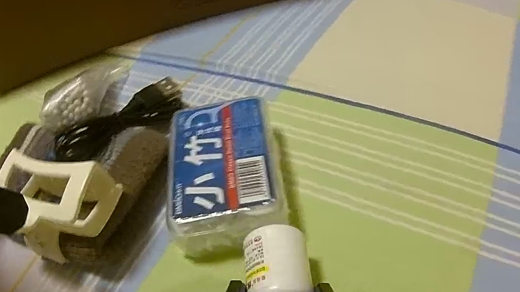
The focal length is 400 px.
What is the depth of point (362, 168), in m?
0.21
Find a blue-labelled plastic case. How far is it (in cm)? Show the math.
Location: (222, 164)
Edges: (168, 189), (277, 166)
Span in the image = √((277 - 168)² + (189 - 166)²) = 111 px
True span ≈ 5.3 cm
Depth = focal length × true span / span in the image = 400 × 5.3 / 111 = 19.1 cm
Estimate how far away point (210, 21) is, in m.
0.33
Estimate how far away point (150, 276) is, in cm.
18.9
